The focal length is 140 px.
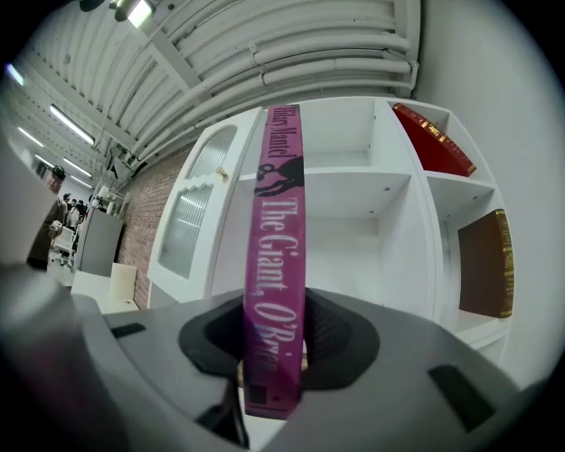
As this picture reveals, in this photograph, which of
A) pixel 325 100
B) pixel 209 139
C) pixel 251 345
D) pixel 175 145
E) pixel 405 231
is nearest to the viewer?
pixel 251 345

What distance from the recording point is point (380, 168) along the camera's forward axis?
222mm

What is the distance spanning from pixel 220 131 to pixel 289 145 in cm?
51.4

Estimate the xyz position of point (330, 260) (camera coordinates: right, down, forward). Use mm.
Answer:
(155, 113, 424)

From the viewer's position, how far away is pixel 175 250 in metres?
0.31

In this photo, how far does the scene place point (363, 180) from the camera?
0.25 m

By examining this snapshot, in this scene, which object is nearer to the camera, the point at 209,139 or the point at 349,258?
the point at 349,258

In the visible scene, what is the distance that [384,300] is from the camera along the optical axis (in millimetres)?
292

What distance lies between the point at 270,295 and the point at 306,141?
0.59 m

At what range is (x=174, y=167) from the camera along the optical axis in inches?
46.82

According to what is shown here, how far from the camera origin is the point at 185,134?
3.711ft

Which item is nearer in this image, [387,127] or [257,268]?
[257,268]

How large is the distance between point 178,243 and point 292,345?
378mm

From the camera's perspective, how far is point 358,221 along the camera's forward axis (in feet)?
1.41

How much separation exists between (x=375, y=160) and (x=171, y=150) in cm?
225.6

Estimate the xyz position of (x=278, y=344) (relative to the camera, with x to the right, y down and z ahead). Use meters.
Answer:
(-0.002, 0.076, 0.071)

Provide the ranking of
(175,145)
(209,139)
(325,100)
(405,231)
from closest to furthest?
(405,231)
(325,100)
(209,139)
(175,145)

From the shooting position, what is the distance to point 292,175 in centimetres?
10.2

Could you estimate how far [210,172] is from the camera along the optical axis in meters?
0.36

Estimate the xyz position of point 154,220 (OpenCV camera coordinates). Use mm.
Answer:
(-1202, -51, 1001)

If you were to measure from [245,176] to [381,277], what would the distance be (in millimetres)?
470

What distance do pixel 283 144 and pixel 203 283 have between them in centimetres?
27.9

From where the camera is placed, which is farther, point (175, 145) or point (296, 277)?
point (175, 145)
